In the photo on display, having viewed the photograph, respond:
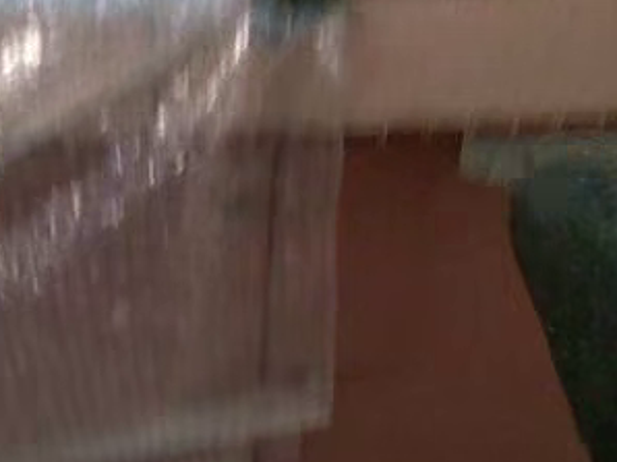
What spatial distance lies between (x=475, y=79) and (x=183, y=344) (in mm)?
176

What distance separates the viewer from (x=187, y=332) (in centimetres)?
38.7

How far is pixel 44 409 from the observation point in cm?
41.3

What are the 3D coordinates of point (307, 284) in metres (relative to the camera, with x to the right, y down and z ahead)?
(-0.002, 0.024, 0.384)

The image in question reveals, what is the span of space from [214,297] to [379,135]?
102mm

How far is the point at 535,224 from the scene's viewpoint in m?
0.10

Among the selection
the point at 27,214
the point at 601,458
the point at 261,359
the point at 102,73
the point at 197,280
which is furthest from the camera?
the point at 261,359

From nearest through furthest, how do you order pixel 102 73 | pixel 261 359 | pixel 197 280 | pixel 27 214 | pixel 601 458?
pixel 601 458 → pixel 102 73 → pixel 27 214 → pixel 197 280 → pixel 261 359

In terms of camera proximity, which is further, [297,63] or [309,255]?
[309,255]

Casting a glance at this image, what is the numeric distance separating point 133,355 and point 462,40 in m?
0.20

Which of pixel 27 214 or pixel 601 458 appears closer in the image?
pixel 601 458

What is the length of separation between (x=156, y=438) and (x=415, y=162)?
19.9 cm

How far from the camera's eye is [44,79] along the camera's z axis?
11.15 inches

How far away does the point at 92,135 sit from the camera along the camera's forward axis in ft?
0.99

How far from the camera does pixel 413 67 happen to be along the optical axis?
0.33 m

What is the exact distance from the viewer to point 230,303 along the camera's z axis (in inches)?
14.92

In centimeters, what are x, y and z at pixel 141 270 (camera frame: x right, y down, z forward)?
(-7.2, 1.7, 35.5)

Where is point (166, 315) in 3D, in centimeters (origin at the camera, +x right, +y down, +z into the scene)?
(-6.5, 3.8, 37.7)

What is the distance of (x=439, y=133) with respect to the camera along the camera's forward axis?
363 mm

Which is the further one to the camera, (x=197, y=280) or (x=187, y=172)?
(x=197, y=280)

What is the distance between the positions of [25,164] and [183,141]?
0.06 metres

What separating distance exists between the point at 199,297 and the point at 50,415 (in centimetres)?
11.3

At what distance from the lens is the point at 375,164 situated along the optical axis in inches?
14.36
